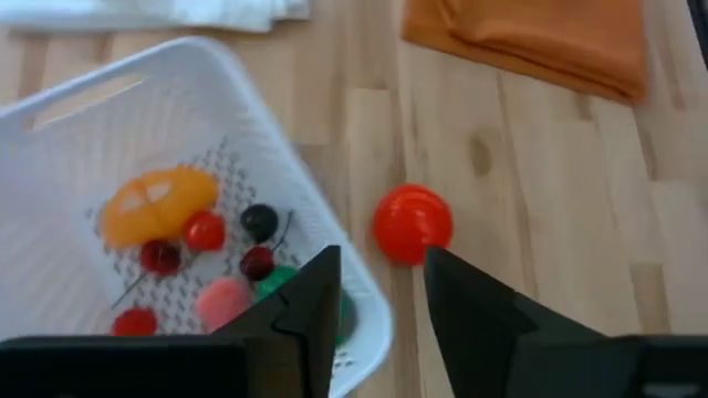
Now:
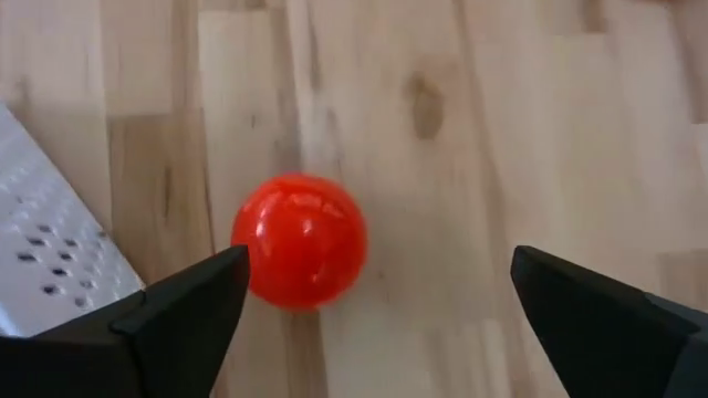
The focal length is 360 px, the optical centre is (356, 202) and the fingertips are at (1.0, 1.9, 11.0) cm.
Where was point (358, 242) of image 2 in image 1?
[449, 229]
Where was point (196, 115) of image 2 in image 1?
[344, 148]
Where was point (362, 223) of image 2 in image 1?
[450, 219]
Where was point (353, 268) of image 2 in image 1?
[445, 242]
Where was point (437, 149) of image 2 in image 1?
[488, 183]
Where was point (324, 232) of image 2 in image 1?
[430, 220]
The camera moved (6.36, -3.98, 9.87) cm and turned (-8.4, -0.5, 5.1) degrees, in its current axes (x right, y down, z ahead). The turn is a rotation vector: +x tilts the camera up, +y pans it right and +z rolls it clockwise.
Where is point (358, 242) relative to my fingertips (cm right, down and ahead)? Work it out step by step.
Same point in image 1: (449, 229)
Lens distortion: small
Corrected for the turn = (449, 229) rotated by (8.4, 0.5, -5.1) degrees = (452, 168)
Shift in x = 452 - 358 = 94 px
Pixels from centre = 452 - 356 = 96 px
Depth = (focal length * move right - pixels from centre * move ahead) / shift = (360 * 6.36 - 96 * 9.87) / 94 = (2289.6 - 947.52) / 94 = 1342.08 / 94 = 14.3 cm
Right of the camera = (x - centre x) * depth / focal length = (358 - 356) * 14.3 / 360 = 0.1 cm
Down from the camera = (y - centre y) * depth / focal length = (242 - 202) * 14.3 / 360 = 1.6 cm
Offset = (right, down, depth) - fingertips = (0.1, 1.6, 14.3) - (1.0, 1.9, 11.0) = (-0.9, -0.3, 3.3) cm
Is that point where the fingertips would close? no
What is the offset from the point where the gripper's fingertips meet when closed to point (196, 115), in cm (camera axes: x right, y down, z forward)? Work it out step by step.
Same point in image 1: (344, 148)
Lens distortion: small
Corrected for the turn = (344, 148) rotated by (8.4, 0.5, -5.1) degrees = (339, 94)
Shift in x = 339 - 196 = 143 px
Pixels from centre = 339 - 356 = -17 px
Depth = (focal length * move right - pixels from centre * move ahead) / shift = (360 * 6.36 - (-17) * 9.87) / 143 = (2289.6 - (-167.79)) / 143 = 2457.39 / 143 = 17.2 cm
Right of the camera = (x - centre x) * depth / focal length = (196 - 356) * 17.2 / 360 = -7.6 cm
Down from the camera = (y - centre y) * depth / focal length = (115 - 202) * 17.2 / 360 = -4.2 cm
Offset = (right, down, depth) - fingertips = (-7.6, -4.2, 17.2) - (1.0, 1.9, 11.0) = (-8.6, -6.1, 6.2) cm
Is that point where the fingertips would close? no
